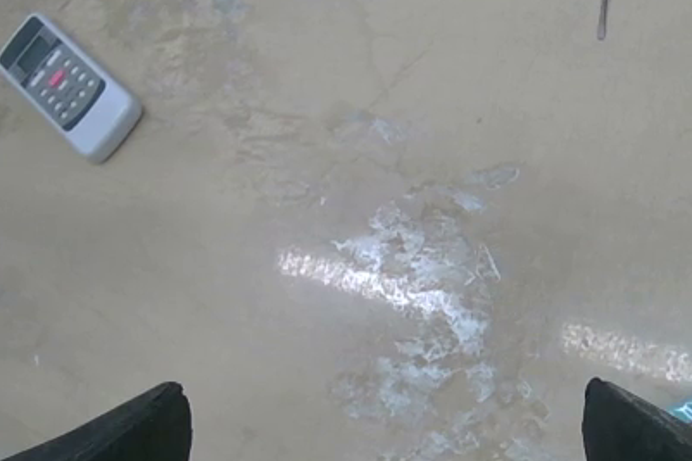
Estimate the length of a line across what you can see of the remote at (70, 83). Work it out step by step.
Physical size ≈ 5.3 cm
Endpoints: (43, 114), (93, 59)
Size in pixels = √((93 - 43)² + (114 - 59)²) = 74 px
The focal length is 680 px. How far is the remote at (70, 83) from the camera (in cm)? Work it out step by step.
Depth = focal length · physical size / size in pixels = 680 · 5.3 / 74 = 48.7 cm
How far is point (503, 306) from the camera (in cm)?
37.7
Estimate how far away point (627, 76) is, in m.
0.379
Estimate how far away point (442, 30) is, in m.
0.418
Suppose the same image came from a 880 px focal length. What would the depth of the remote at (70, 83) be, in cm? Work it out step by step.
Depth = focal length · physical size / size in pixels = 880 · 5.3 / 74 = 63.0 cm
